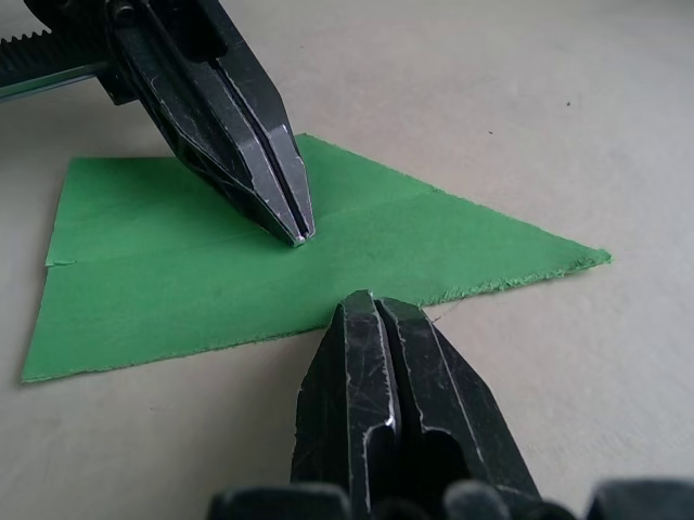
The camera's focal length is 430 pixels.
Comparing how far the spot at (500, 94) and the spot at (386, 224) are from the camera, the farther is the spot at (500, 94).
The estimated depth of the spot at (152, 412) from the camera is 95 mm.
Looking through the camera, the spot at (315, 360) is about 74 mm away.
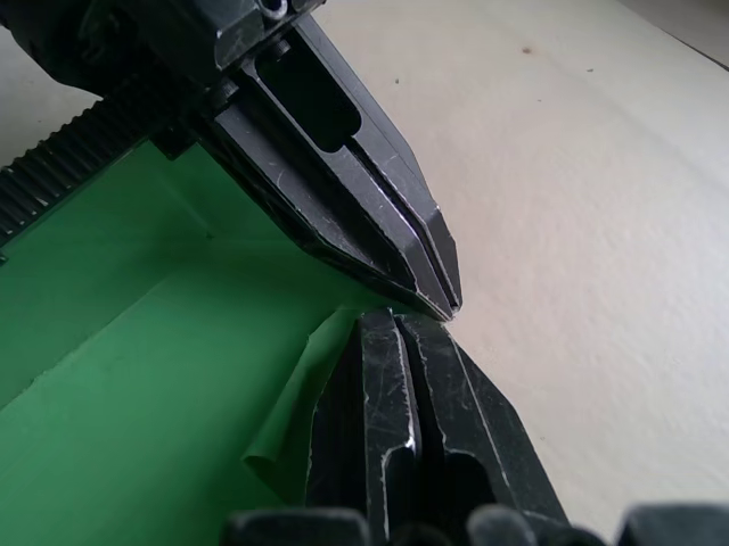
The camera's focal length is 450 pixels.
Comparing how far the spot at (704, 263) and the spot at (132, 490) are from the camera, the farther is the spot at (704, 263).
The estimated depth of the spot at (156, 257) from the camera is 116 mm.
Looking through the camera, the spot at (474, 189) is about 135 mm away.
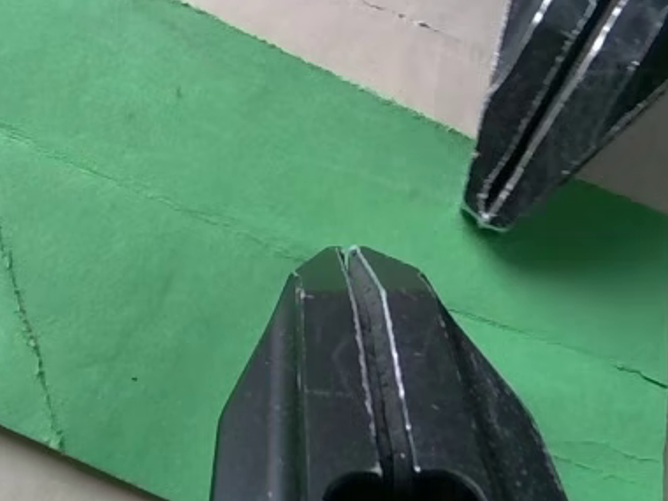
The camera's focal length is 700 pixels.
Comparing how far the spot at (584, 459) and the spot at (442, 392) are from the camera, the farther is the spot at (584, 459).
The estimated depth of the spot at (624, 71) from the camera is 95 mm.
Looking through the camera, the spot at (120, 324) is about 90 mm away.
